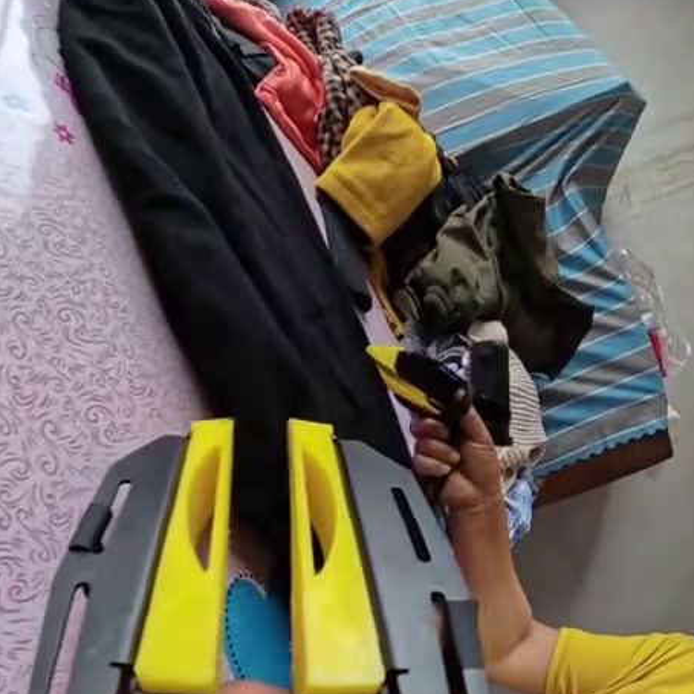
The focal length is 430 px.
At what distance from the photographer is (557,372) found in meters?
1.069

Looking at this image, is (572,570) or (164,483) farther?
(572,570)

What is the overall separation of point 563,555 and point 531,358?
1.033 m

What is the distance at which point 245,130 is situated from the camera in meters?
0.313

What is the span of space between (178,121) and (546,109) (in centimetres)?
119.4

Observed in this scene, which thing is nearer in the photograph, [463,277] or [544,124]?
[463,277]

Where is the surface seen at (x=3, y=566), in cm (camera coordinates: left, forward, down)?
(7.7, 6.7, 4.8)

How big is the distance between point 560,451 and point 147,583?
48.79 inches

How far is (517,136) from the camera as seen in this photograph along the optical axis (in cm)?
110.4

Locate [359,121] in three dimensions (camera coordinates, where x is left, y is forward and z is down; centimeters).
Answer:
(-3.4, 65.8, -36.1)

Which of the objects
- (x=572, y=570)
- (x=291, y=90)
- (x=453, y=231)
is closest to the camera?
(x=291, y=90)

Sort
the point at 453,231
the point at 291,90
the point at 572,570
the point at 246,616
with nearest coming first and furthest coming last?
the point at 246,616, the point at 291,90, the point at 453,231, the point at 572,570

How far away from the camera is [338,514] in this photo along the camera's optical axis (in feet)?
0.288

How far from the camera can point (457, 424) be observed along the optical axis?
0.366 m

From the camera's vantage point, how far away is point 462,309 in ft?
2.375

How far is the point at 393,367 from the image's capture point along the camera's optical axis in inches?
14.65

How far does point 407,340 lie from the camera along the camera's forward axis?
710mm

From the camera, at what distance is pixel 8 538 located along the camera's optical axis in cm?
7.2

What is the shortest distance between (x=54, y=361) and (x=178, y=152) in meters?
0.155

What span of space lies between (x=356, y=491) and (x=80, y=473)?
0.078 metres

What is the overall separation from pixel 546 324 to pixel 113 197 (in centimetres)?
98.6

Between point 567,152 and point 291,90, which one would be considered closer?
point 291,90

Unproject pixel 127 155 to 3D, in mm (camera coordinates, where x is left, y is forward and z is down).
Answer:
(95, 175, -93)
